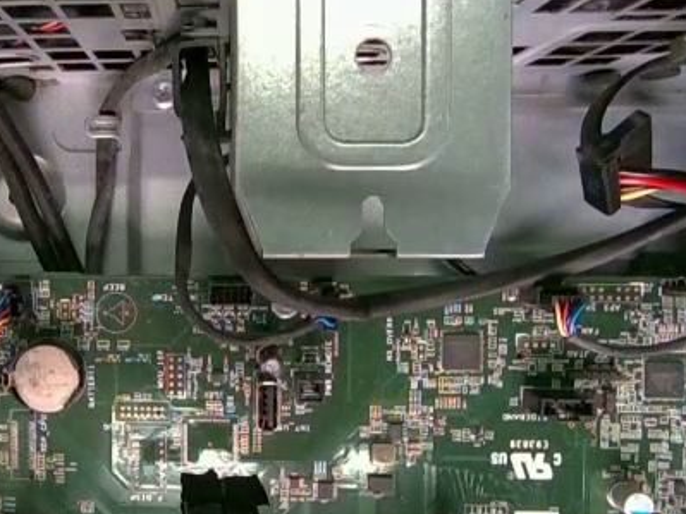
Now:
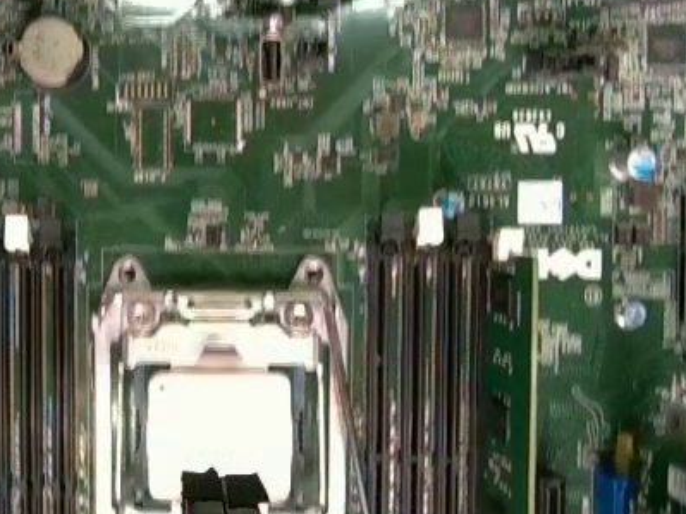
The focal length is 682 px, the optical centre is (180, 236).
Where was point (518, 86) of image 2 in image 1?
[515, 415]
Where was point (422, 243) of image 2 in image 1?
out of view
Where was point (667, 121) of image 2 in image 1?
[665, 451]
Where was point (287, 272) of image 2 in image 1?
out of view
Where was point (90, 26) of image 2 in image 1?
[85, 345]
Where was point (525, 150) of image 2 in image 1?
[522, 476]
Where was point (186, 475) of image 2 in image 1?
out of view
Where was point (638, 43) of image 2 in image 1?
[636, 374]
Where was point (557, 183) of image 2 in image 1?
[554, 513]
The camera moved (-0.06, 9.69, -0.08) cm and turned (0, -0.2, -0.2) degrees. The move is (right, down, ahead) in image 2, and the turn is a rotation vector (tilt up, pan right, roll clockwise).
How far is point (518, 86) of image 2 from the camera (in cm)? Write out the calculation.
Match in image 1: (515, 415)
Lens distortion: small
Corrected for the turn = (515, 415) rotated by (0, 0.2, 0.2) degrees = (517, 416)
Parallax in y = 416 - 86 = 330 px
Pixels from centre = 416 - 236 = 180 px
Depth = (focal length · move down - pixels from centre · move ahead) / parallax = (682 · 9.69 - 180 · (-0.08)) / 330 = (6608.58 - (-14.4)) / 330 = 6622.98 / 330 = 20.1 cm
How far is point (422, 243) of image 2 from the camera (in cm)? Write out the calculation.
Match in image 1: out of view, so can't triangulate
Depth by eye ≈ 18.7 cm
